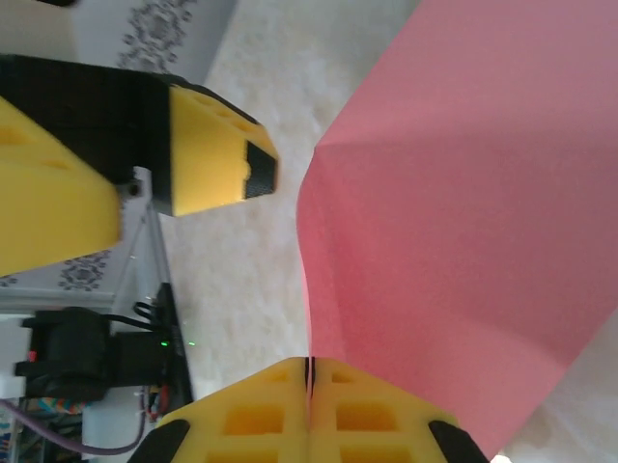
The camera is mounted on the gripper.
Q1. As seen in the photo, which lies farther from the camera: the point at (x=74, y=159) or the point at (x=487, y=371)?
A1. the point at (x=487, y=371)

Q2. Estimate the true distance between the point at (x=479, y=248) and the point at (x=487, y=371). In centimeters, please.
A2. 5.3 cm

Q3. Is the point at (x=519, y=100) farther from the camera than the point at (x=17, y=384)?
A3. no

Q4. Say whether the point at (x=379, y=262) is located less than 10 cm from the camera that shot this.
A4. no

